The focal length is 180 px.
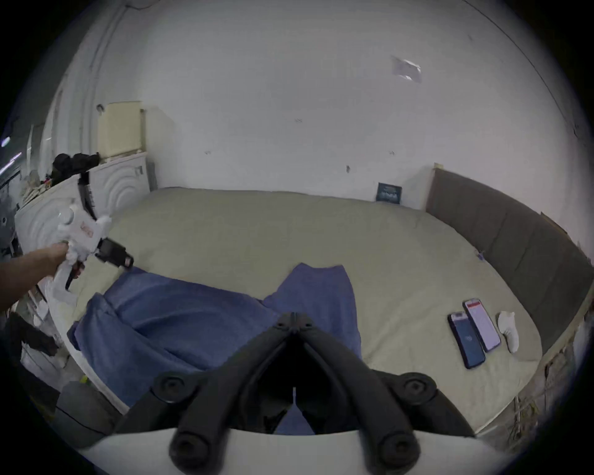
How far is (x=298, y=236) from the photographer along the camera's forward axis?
570 millimetres

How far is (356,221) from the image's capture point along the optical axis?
714 millimetres

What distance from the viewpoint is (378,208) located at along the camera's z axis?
0.894 m

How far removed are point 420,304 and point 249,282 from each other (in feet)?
1.315

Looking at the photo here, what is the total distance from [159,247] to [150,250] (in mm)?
35

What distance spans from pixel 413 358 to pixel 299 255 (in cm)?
37.0

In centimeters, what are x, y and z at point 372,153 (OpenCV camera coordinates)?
(47.6, -52.9, 95.7)

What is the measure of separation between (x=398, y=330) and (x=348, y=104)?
44.68 inches

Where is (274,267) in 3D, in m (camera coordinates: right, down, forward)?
(-0.057, 0.073, 0.430)

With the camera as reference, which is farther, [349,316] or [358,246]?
[358,246]

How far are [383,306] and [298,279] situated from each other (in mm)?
200

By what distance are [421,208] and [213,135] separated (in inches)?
60.92

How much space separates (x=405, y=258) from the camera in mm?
477

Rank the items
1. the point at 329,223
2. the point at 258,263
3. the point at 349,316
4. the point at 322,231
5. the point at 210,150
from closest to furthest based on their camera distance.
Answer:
the point at 349,316 → the point at 258,263 → the point at 322,231 → the point at 329,223 → the point at 210,150

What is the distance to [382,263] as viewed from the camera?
0.458 meters

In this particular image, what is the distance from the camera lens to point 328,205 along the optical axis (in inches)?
35.07

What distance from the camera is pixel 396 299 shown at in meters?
0.344

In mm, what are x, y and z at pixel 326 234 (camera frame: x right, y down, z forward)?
(102, -12, 596)

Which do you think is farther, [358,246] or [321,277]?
[358,246]

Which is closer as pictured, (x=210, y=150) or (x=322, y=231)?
(x=322, y=231)

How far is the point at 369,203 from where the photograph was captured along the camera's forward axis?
0.987 meters

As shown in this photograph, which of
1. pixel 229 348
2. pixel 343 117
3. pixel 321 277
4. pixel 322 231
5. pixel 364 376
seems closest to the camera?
pixel 364 376

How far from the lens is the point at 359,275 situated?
16.41 inches
